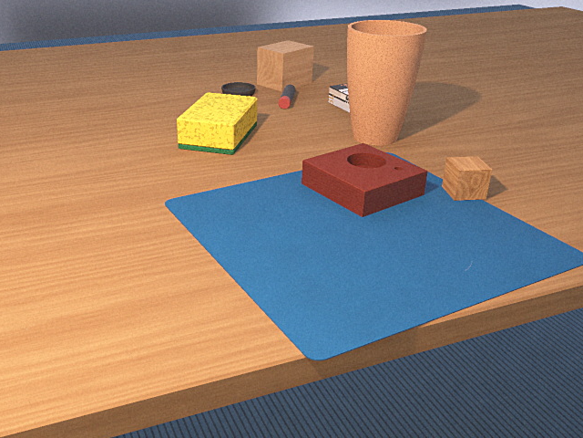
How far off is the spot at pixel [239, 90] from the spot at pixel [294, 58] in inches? approx. 3.9 inches
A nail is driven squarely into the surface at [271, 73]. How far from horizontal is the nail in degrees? approx. 0 degrees
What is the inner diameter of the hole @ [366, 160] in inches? approx. 1.6 inches
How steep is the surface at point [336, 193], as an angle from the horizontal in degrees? approx. 90 degrees
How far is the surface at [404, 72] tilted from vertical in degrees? approx. 6 degrees
